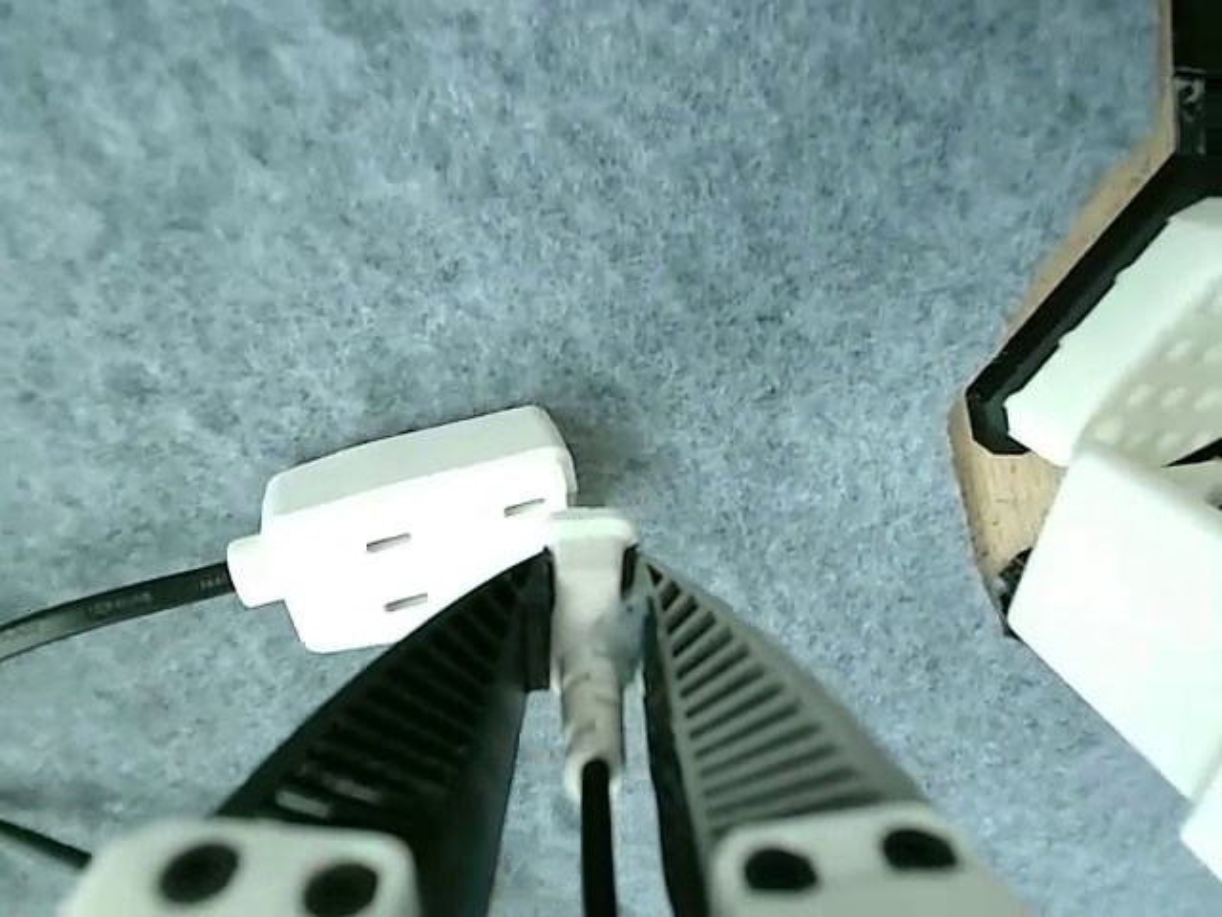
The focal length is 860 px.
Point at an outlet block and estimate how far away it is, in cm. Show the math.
Position in the image: (411, 526)
Edge pixels: (237, 592), (576, 474)
Apparent size = √((576 - 237)² + (592 - 474)²) = 359 px
Real size ≈ 5.6 cm
Depth = focal length · real size / apparent size = 860 · 5.6 / 359 = 13.4 cm
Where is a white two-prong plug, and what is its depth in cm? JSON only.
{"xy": [592, 660], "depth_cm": 12.0}
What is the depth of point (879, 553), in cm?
18.5
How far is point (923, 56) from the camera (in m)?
0.140
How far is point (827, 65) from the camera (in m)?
0.137
